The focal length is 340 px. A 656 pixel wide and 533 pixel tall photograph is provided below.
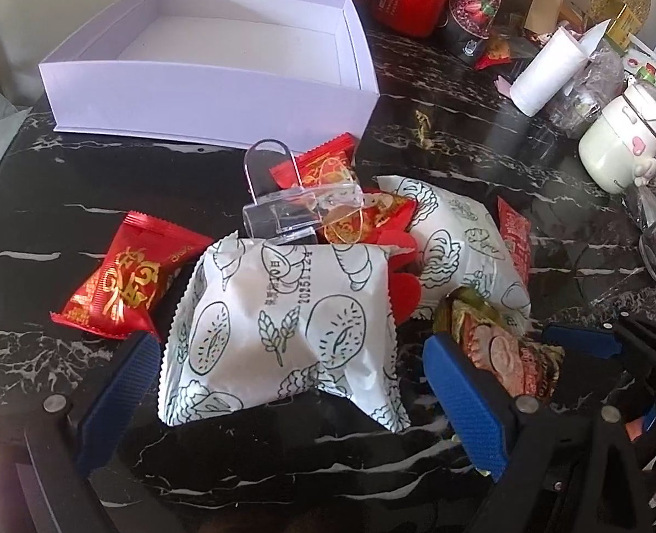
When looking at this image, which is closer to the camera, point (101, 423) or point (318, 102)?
point (101, 423)

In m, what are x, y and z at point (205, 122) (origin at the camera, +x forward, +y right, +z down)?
(0.185, -0.075, -0.089)

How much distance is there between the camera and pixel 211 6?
0.28 metres

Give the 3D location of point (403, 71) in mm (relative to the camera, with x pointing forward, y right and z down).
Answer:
(321, 88, -210)

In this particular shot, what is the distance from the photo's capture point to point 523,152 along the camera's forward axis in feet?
1.01

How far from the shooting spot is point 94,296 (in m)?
0.12

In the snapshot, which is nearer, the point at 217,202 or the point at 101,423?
the point at 101,423

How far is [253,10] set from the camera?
28.8 centimetres

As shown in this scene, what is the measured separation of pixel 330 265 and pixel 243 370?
0.163 feet

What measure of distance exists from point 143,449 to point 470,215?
0.648 feet

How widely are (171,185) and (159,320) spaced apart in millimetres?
83

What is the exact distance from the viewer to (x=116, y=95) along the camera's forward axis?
0.16 meters

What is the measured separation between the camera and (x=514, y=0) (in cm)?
37.0

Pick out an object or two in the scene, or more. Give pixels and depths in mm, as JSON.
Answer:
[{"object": "white paper roll", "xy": [545, 70], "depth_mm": 312}]

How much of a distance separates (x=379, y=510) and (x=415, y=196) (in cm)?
16.4

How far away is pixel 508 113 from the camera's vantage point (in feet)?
1.15

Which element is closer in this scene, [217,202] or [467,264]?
[467,264]

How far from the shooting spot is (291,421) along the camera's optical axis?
0.14 meters
